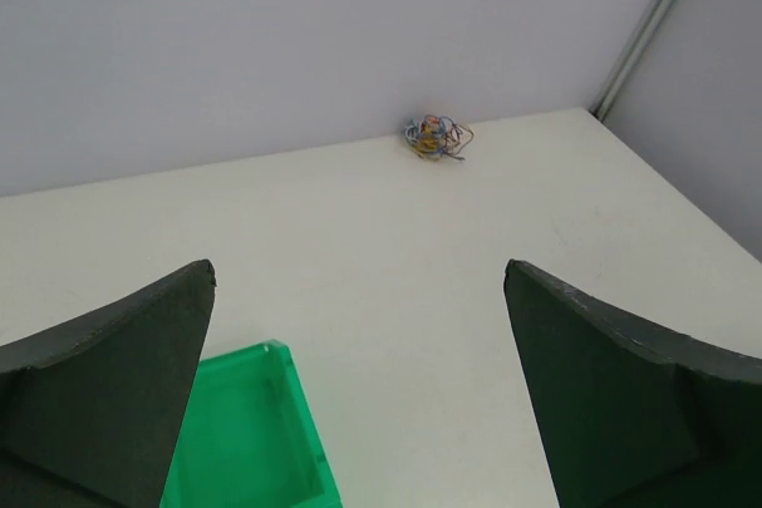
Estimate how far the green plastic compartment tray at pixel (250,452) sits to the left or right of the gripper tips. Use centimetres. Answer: About 10.3 centimetres to the left, I think.
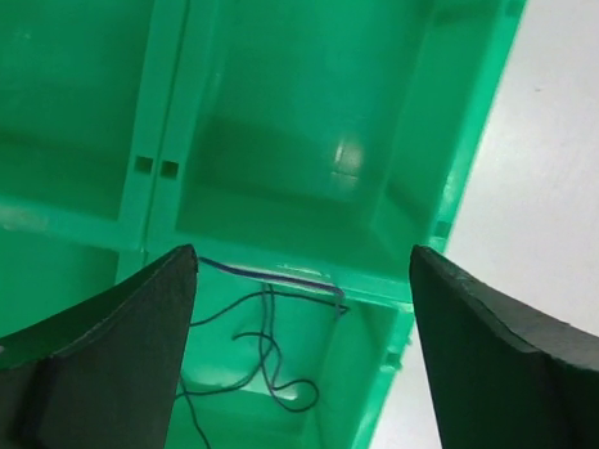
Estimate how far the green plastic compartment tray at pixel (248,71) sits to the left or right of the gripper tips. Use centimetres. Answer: About 2.9 centimetres to the left, I think.
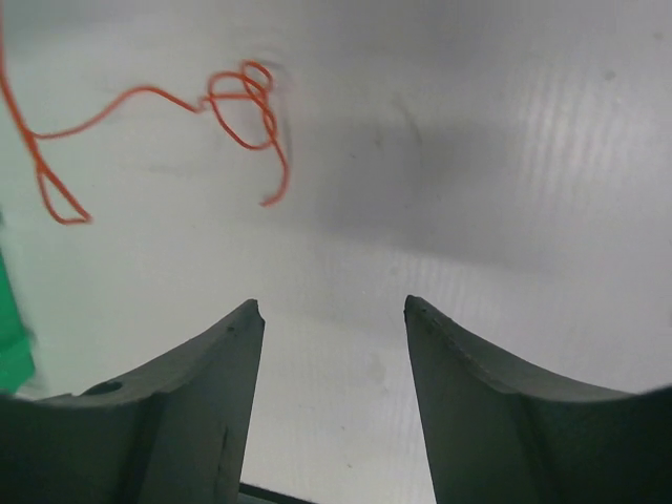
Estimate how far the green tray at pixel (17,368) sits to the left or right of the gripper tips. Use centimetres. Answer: About 21.9 centimetres to the left, I think.
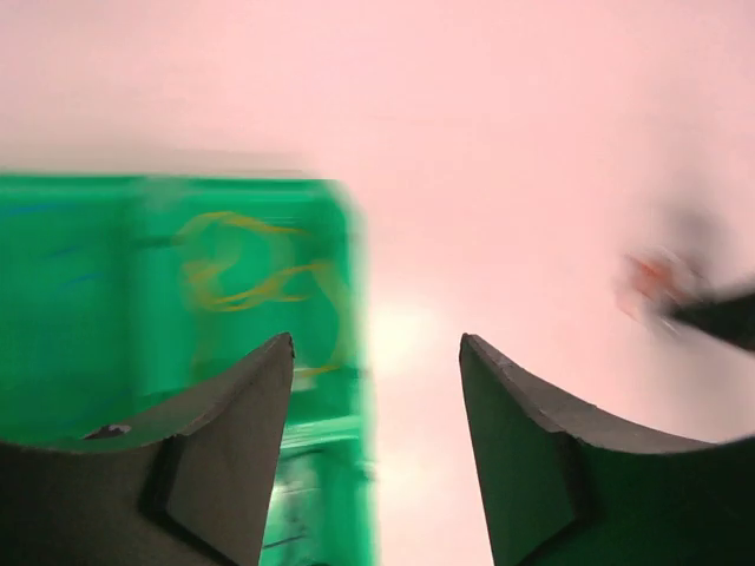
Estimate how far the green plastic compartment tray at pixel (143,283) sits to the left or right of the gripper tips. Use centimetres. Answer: About 13.2 centimetres to the left, I think.
